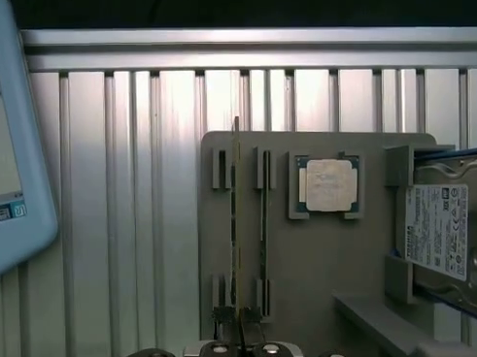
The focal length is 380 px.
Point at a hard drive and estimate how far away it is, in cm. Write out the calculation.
Pixel: (462, 240)
Edge pixels: (461, 151), (461, 309)
Span in the image = 309 - 151 = 158 px
Real span ≈ 10.4 cm
Depth = focal length · real span / span in the image = 380 · 10.4 / 158 = 25.0 cm
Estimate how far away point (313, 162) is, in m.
0.319
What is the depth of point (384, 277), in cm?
33.5
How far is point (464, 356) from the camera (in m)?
0.200
